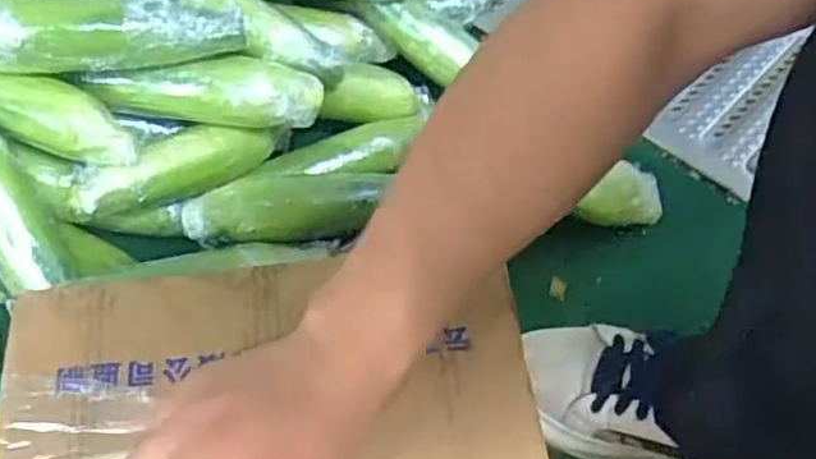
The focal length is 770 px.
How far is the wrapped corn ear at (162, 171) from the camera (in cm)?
65.4
